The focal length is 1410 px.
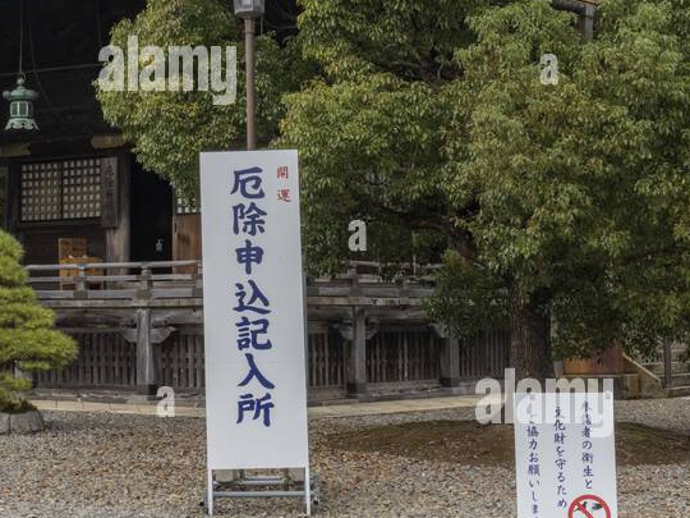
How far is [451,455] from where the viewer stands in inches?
544

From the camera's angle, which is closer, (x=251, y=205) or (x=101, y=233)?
(x=251, y=205)

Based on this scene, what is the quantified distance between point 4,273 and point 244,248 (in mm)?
6442

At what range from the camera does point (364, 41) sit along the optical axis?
12.7 meters

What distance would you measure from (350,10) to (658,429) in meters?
6.67

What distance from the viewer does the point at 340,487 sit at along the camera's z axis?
11945 mm

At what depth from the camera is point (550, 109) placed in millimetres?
11339

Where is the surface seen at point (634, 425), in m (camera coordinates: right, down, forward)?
(3.16, 1.81, 16.34)

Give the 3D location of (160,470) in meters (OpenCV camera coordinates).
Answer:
(-1.68, 1.92, 12.94)

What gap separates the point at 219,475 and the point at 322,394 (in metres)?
8.28

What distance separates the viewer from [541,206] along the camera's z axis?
447 inches

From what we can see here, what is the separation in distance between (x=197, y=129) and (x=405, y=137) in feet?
7.76

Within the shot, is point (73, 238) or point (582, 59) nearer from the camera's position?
point (582, 59)

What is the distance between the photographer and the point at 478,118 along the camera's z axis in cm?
1150

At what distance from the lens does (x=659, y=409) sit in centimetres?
2061

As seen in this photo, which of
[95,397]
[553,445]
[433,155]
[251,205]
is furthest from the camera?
[95,397]

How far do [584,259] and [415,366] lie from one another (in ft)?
33.2

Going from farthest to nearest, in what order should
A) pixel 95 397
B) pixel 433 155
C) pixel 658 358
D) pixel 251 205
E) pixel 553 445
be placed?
pixel 658 358
pixel 95 397
pixel 433 155
pixel 251 205
pixel 553 445

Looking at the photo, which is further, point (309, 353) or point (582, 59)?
point (309, 353)

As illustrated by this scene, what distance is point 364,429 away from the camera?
635 inches

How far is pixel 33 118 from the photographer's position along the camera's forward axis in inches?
827

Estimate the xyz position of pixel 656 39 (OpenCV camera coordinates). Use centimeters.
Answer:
(241, -172, 1126)

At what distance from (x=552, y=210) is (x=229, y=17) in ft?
13.9
